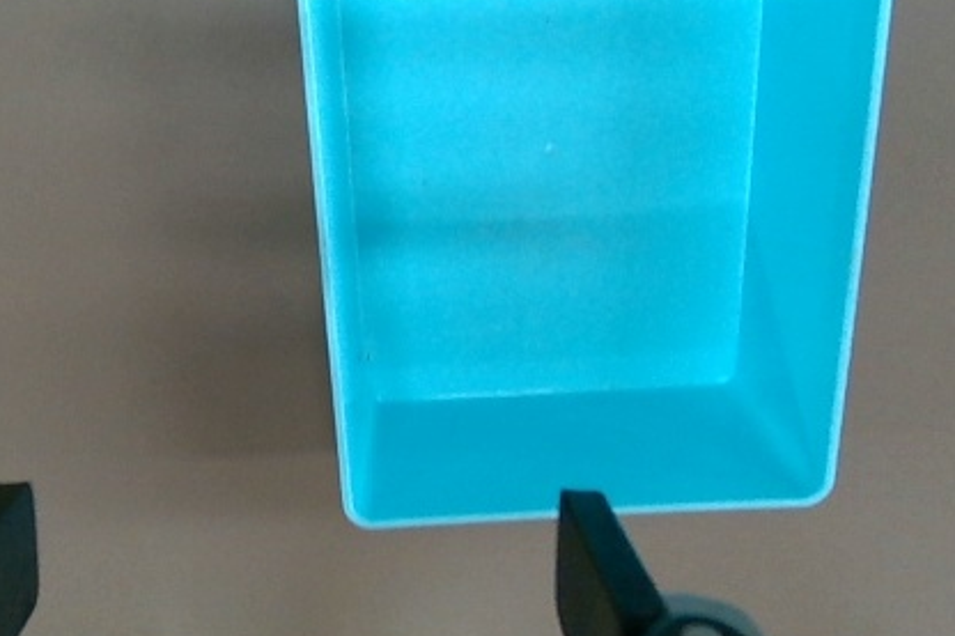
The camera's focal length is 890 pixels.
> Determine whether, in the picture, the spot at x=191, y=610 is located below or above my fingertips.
below
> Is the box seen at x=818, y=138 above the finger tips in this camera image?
yep
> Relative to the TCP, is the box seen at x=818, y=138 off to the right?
yep
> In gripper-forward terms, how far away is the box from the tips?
0.259 m
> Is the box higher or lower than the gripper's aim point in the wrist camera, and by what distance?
up 0.054 m
